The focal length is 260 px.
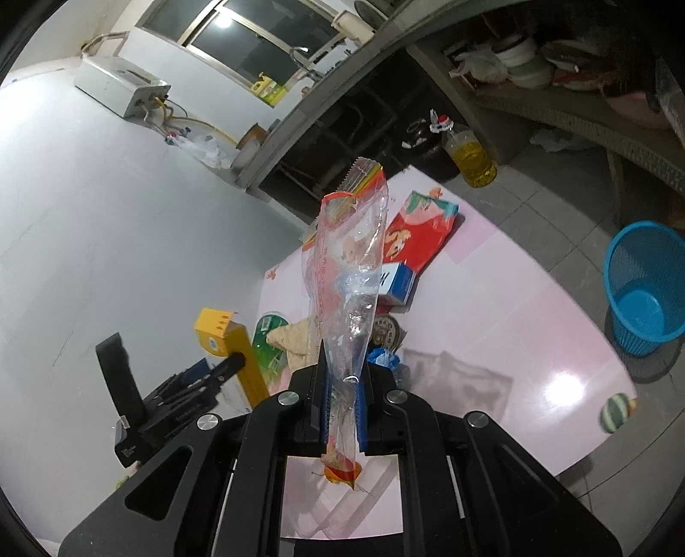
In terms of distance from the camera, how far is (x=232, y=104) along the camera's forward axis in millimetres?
1330

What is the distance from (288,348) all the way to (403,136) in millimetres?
1266

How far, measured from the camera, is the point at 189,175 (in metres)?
0.923

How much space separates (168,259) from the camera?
0.642 metres

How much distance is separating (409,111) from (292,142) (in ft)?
2.290

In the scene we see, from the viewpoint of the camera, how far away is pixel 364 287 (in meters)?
0.103

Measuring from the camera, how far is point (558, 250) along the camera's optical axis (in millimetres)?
600

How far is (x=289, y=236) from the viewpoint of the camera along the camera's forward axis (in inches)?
50.96

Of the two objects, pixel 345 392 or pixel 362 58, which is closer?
pixel 345 392

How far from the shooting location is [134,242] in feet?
1.861

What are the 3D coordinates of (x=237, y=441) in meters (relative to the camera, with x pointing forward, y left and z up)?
(0.060, 0.029, -0.044)

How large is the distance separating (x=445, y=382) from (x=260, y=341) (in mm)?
318

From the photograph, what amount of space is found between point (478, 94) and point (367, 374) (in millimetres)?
1078

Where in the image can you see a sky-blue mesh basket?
[647, 296]

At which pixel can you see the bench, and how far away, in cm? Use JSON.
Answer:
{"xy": [492, 309], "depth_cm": 23.1}

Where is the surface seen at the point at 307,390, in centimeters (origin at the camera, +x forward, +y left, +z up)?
(8.2, 1.1, -3.5)

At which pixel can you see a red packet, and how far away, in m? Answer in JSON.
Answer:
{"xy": [421, 233], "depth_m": 0.375}

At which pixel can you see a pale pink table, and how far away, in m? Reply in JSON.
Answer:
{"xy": [514, 343], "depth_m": 0.194}

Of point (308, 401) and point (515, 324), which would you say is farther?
point (515, 324)

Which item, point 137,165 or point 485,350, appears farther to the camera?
point 137,165

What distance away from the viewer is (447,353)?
24.7cm

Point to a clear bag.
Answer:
(349, 290)
